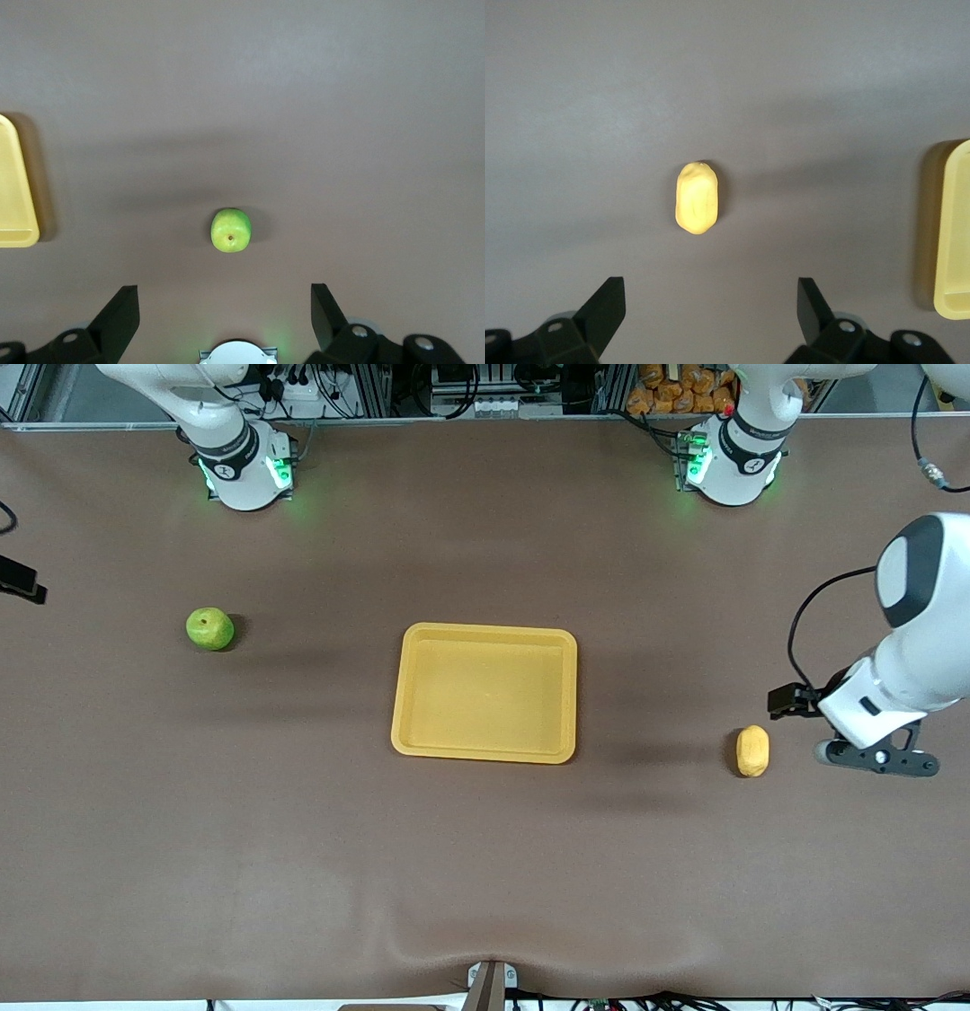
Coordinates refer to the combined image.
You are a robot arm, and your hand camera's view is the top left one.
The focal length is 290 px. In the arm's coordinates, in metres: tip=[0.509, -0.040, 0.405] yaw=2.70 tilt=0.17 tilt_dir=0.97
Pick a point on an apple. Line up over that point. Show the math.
Apple: pixel (231, 230)
Going straight down, the gripper lands at: (241, 153)
Error right in the picture ~ -0.020 m
Error up in the picture ~ -0.129 m
Picture right, in the arm's axes = (cos(yaw), sin(yaw)) = (cos(2.70), sin(2.70)) = (-0.904, 0.427)
Picture up, in the arm's axes = (-sin(yaw), cos(yaw)) = (-0.427, -0.904)
Move = error right * picture right + error up * picture up = -0.020 * (-0.904, 0.427) + (-0.129) * (-0.427, -0.904) = (0.073, 0.108) m
Goal = tip + move = (0.509, -0.040) + (0.073, 0.108) = (0.582, 0.068) m
Length of the move = sqrt(0.073**2 + 0.108**2) = 0.130 m
Lined up before the move (within 0.02 m)? 0.130 >= 0.02, so no
